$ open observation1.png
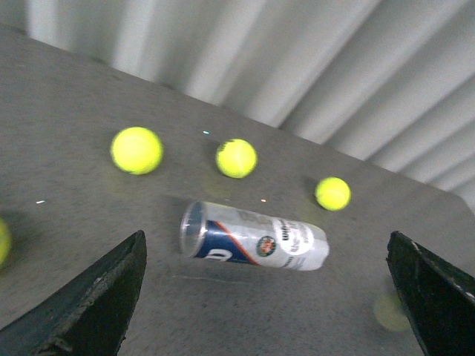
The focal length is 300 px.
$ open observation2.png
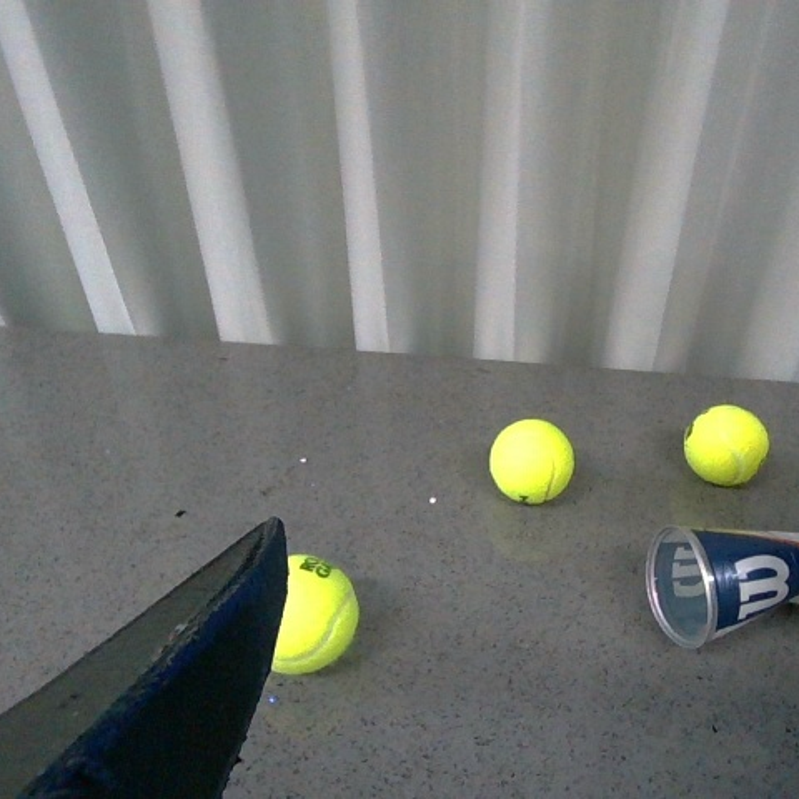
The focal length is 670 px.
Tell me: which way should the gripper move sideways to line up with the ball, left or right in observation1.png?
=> Left
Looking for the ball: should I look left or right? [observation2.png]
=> Right
